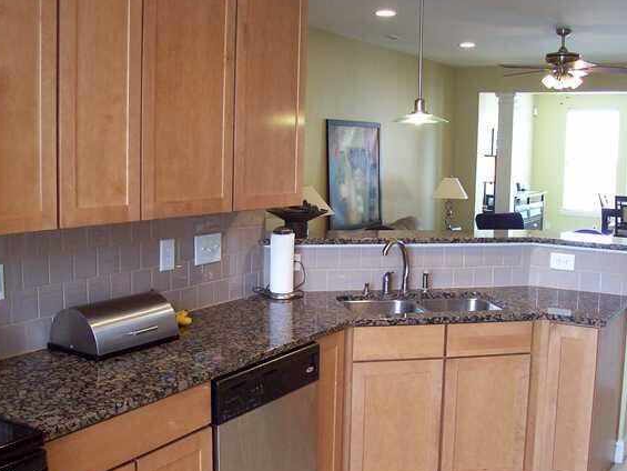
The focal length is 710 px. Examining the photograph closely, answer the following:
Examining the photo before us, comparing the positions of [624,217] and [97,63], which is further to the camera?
[624,217]

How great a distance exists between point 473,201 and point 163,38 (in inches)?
299

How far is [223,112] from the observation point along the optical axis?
2.62 metres

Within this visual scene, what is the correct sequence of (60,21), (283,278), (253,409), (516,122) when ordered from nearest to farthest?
(60,21), (253,409), (283,278), (516,122)

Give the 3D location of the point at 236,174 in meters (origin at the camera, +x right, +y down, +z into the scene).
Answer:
(-0.29, -0.23, 2.72)

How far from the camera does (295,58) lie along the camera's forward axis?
2.98m

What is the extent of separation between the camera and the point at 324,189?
6.60 m

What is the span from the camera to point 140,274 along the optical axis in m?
2.75

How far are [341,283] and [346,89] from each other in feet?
12.1

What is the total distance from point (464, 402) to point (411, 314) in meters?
0.46

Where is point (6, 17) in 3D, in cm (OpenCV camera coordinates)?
(-80, -57, 185)

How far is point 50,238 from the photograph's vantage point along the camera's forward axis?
2.38m

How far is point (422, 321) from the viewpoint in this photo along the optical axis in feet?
9.79

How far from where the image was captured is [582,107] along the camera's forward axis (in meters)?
12.3

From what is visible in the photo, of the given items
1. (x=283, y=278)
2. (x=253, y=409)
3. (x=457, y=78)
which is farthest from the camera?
(x=457, y=78)

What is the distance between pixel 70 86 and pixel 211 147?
0.65 meters

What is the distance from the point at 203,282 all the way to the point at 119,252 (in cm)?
51

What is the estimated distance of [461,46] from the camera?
7.25 meters

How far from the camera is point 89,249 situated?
2.52m

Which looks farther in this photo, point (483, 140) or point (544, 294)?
point (483, 140)

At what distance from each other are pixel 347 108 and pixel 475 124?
2.98 m

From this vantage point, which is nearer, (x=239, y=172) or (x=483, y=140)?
(x=239, y=172)

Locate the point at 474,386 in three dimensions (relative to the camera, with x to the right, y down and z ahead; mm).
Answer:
(710, 664, 3099)
